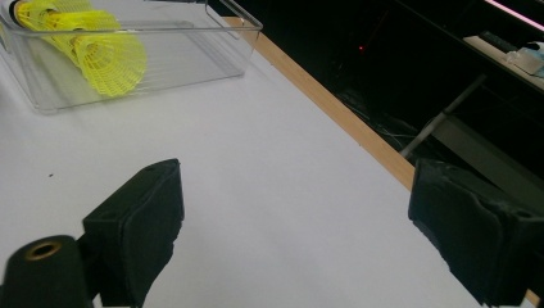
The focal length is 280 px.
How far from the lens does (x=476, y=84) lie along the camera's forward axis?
130.9 cm

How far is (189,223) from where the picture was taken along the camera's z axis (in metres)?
0.229

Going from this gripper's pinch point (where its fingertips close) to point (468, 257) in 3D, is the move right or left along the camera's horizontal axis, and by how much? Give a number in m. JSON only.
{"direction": "right", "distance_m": 0.041}

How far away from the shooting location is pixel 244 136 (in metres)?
0.325

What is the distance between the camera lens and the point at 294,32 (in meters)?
1.488

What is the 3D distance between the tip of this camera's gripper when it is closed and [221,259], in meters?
0.139

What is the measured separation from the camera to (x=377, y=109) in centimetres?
182.4

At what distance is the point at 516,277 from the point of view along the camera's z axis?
6.1 centimetres

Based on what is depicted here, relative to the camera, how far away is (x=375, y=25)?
1.763m

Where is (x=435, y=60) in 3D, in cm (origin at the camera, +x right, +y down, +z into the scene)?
(89.2, -50.5, 150.5)

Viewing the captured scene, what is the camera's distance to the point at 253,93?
0.392m

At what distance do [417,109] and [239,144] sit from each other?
159.0 cm

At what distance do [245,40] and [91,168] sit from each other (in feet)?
0.757

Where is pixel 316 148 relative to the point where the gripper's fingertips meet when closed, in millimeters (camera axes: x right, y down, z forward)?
(49, -14, 247)

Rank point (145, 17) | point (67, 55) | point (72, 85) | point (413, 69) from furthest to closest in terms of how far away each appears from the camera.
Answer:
point (413, 69)
point (145, 17)
point (72, 85)
point (67, 55)

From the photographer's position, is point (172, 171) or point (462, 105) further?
point (462, 105)

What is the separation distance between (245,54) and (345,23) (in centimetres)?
130.9

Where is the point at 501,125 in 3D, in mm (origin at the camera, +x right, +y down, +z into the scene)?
(1168, -147, 1408)

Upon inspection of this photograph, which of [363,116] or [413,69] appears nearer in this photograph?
[413,69]

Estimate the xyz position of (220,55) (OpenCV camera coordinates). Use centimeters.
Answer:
(-6.4, -12.2, 34.5)

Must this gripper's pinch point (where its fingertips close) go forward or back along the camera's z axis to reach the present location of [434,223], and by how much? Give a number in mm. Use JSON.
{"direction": "back", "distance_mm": 31}

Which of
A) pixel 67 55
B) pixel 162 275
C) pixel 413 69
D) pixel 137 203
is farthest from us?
pixel 413 69

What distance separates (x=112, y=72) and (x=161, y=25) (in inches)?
7.82

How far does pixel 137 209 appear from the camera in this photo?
63 millimetres

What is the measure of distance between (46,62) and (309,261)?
0.271 metres

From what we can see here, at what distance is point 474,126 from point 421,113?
10.49 inches

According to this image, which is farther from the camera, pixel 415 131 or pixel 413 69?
pixel 415 131
